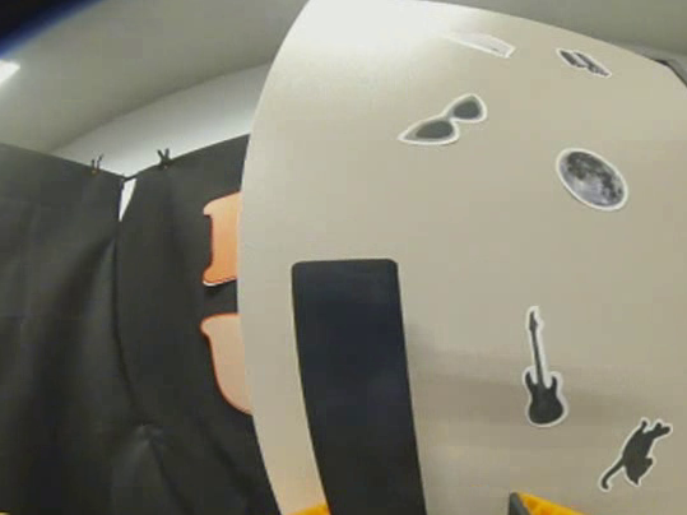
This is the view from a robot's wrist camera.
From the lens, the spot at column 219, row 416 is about 83 cm away.
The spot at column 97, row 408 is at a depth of 85 cm.
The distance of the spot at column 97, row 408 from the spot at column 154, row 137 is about 107 cm.
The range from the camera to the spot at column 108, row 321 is 88 cm.
